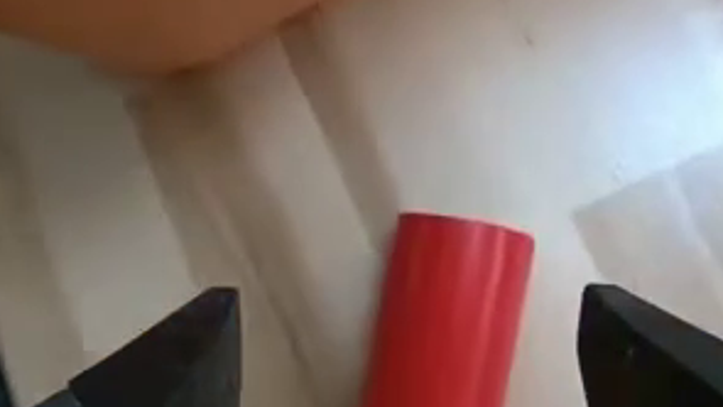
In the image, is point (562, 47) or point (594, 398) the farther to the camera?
point (562, 47)

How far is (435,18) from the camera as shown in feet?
0.626

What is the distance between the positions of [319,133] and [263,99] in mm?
17

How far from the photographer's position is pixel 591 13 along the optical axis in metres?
0.185

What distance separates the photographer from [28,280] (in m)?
0.197

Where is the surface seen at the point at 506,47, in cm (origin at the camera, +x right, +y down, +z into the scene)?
(3.4, -3.7, 18.7)

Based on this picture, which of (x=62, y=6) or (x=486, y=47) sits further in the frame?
(x=486, y=47)

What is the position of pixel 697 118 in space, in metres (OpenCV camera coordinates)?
(0.074, -0.019, 0.178)

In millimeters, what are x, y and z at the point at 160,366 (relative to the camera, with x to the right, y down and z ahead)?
(-20, 16, 79)

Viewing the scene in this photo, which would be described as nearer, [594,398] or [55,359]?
[594,398]

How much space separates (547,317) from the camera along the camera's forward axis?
0.581ft

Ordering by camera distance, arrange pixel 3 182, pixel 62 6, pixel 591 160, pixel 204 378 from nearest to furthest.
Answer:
pixel 204 378 → pixel 62 6 → pixel 591 160 → pixel 3 182

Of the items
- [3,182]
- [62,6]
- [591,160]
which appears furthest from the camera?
[3,182]

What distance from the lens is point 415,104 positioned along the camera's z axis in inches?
7.42

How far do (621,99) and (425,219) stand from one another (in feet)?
0.186

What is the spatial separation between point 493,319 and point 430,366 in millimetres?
15

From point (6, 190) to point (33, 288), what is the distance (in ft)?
0.089

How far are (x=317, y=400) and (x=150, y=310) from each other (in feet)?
0.152

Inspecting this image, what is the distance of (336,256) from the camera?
0.611ft

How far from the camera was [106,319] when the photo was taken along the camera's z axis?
193mm

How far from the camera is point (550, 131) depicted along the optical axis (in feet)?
0.600

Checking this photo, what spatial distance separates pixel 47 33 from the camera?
0.463 feet

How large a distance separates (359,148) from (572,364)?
0.224 ft
